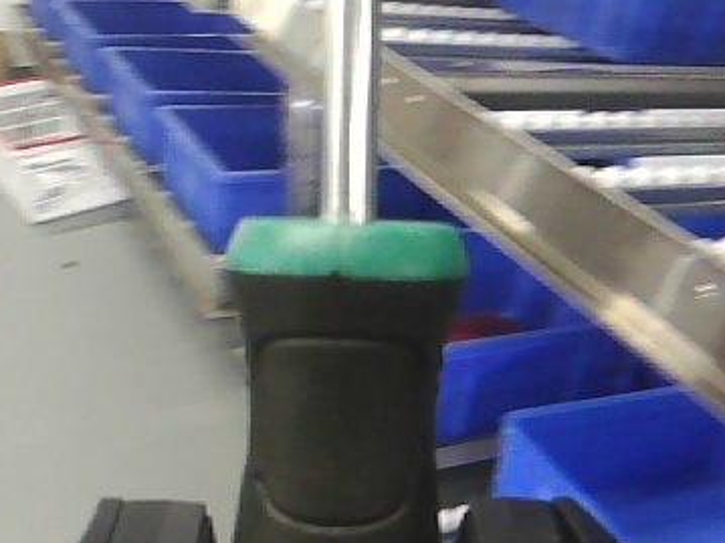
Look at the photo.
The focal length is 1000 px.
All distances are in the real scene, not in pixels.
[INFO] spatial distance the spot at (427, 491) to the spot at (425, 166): 34.3 in
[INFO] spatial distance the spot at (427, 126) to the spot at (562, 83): 8.1 in
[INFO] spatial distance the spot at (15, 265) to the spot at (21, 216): 10.7 in
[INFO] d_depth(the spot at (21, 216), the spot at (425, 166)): 68.3 in
